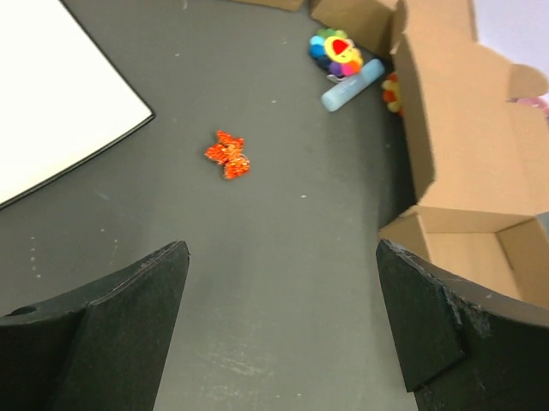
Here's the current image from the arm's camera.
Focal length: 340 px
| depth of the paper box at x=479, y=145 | 41.3 cm. |
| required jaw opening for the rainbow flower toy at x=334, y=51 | 6.9 cm. |
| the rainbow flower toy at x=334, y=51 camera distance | 40.1 cm. |
